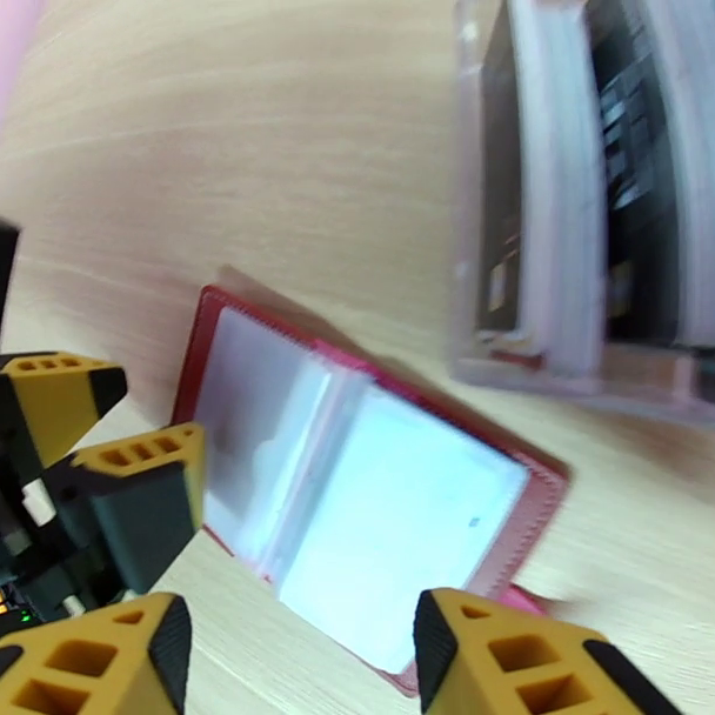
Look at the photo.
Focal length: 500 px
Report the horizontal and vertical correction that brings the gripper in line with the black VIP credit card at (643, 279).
Right: 6.0 centimeters, up: 6.7 centimeters

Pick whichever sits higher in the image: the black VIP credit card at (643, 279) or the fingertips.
The black VIP credit card at (643, 279)

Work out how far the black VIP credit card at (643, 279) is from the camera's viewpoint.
About 7.1 centimeters

